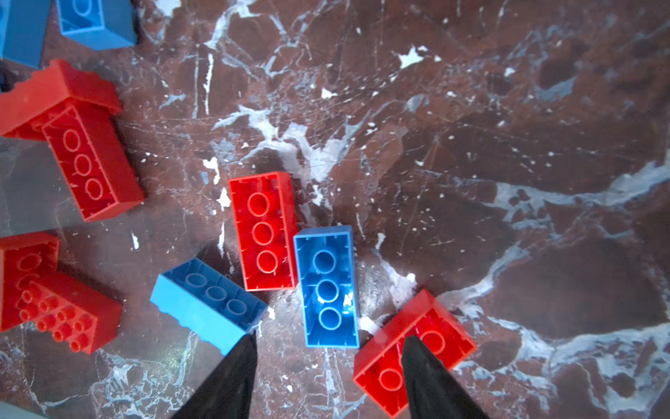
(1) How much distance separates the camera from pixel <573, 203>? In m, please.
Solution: 0.13 m
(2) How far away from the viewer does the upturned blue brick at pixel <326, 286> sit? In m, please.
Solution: 0.14 m
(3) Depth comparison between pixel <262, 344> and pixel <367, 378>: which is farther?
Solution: pixel <262, 344>
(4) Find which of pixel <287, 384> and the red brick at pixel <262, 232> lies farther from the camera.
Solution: pixel <287, 384>
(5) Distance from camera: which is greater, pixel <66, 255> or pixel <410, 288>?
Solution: pixel <66, 255>
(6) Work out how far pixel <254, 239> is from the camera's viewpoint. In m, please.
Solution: 0.14 m
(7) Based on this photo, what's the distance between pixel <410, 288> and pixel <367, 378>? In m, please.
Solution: 0.06 m
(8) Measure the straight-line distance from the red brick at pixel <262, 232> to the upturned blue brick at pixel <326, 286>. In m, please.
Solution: 0.05 m
